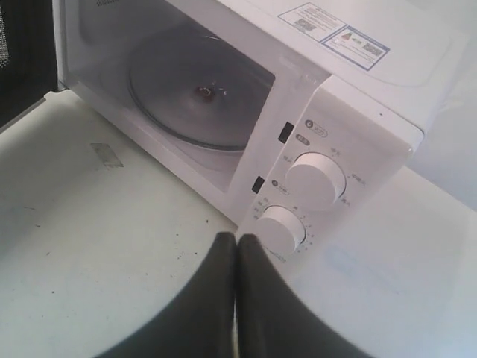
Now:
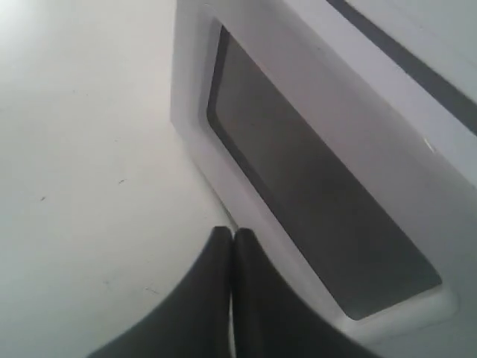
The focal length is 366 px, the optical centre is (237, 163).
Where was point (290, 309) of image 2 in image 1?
on the gripper
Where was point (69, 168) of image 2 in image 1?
out of view
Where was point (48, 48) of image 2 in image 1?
out of view
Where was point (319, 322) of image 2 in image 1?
on the gripper
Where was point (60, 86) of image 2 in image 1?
out of view
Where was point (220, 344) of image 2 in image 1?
on the gripper
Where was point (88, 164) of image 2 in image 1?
out of view
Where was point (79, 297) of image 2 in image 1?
out of view
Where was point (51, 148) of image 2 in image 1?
out of view
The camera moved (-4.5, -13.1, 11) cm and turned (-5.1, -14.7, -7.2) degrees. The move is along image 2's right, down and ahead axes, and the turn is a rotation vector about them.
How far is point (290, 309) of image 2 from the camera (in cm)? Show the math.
Match in image 1: it moves with the camera, so can't triangulate
Depth ≈ 7.6 cm
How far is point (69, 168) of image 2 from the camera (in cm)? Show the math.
Match in image 1: out of view, so can't triangulate
Depth ≈ 40.4 cm
